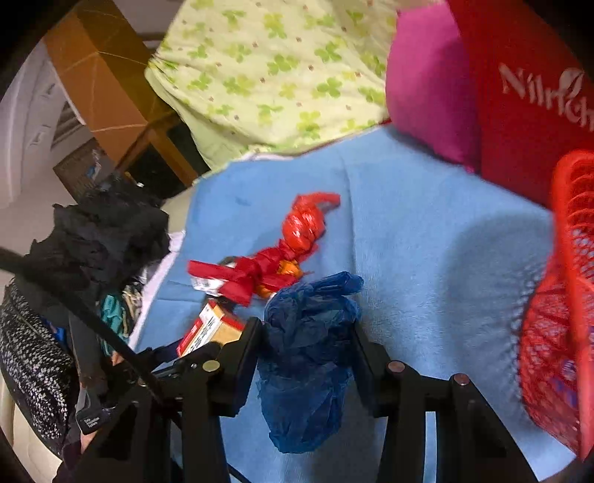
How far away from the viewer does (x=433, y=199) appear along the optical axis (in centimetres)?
28.2

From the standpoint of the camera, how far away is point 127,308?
1.688 ft

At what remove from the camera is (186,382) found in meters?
0.064

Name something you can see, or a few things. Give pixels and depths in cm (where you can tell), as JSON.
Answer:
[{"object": "crumpled blue plastic bag", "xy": [308, 357], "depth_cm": 10.4}, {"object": "red mesh basket", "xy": [564, 297]}]

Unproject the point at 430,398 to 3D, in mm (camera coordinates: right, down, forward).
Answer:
(47, 49, 62)

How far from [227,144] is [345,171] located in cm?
73.2

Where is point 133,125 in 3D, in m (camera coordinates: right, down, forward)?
(-0.759, -0.619, 0.682)

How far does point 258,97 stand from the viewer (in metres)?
0.722

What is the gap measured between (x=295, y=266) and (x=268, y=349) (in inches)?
7.32

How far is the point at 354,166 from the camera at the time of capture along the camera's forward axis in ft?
1.468

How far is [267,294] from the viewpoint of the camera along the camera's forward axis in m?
0.254

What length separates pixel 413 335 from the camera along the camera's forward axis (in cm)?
18.6

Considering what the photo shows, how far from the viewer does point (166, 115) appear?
0.767 meters

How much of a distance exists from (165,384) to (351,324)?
89mm

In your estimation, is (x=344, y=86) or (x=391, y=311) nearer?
(x=391, y=311)

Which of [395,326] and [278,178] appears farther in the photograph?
[278,178]

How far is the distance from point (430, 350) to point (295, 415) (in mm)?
139

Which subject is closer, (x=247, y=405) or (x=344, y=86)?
(x=247, y=405)
